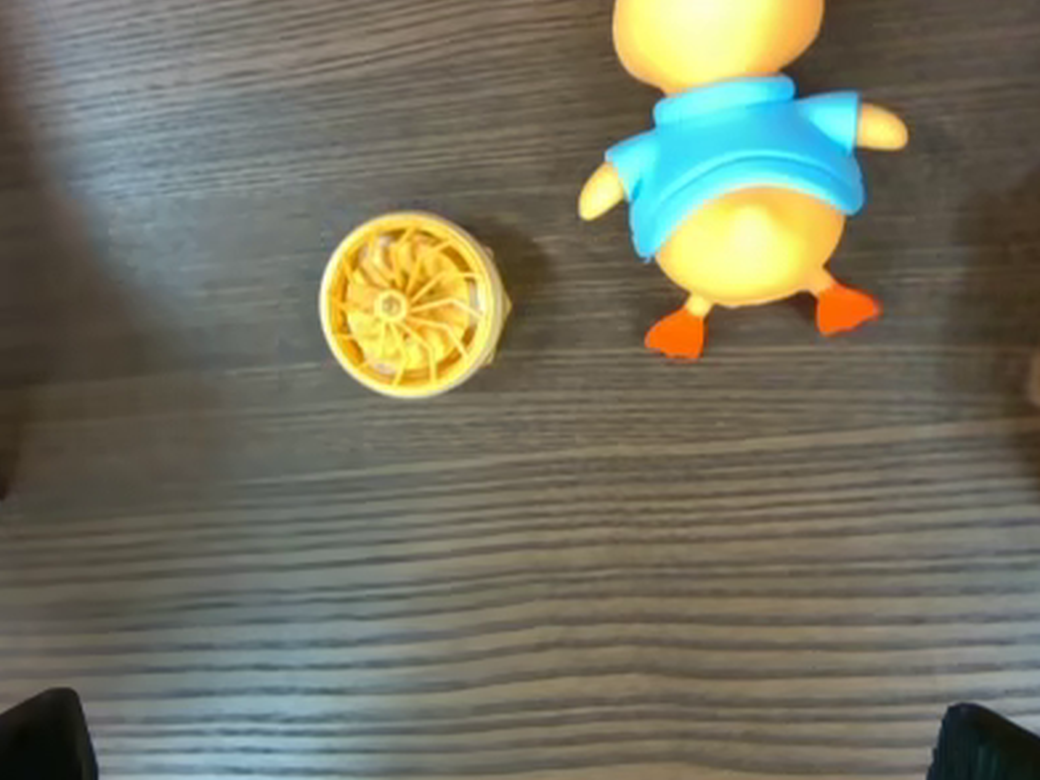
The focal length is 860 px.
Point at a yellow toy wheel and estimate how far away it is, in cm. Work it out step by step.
Pixel: (412, 287)
Endpoints: (322, 305), (508, 305)
Span in the image = 508 - 322 = 186 px
Real span: about 5.2 cm
Depth = focal length * real span / span in the image = 860 * 5.2 / 186 = 24.0 cm
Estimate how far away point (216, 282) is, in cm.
27.1
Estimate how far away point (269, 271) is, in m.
0.268
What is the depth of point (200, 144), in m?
0.266
